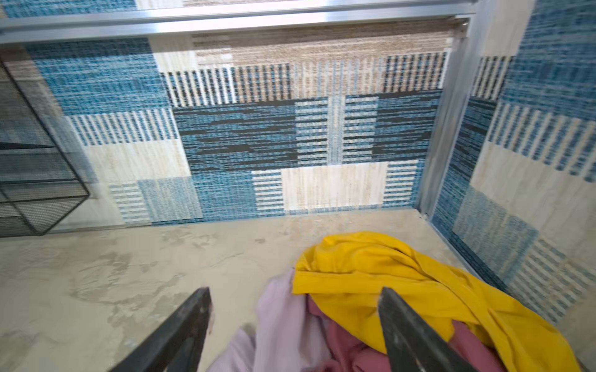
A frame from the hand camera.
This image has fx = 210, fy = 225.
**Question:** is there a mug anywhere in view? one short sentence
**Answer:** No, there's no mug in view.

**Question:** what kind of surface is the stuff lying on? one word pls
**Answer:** Tabletop

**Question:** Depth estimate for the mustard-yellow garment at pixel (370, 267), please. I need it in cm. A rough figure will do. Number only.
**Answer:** 28

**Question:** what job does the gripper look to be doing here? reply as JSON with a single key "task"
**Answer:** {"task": "handling or sorting a pile of clothes or cloths"}

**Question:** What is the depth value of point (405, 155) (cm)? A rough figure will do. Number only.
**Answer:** 49

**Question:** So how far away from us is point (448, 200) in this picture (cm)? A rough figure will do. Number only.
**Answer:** 48

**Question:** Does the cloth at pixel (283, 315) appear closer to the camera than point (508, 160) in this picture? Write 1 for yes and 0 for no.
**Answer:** 1

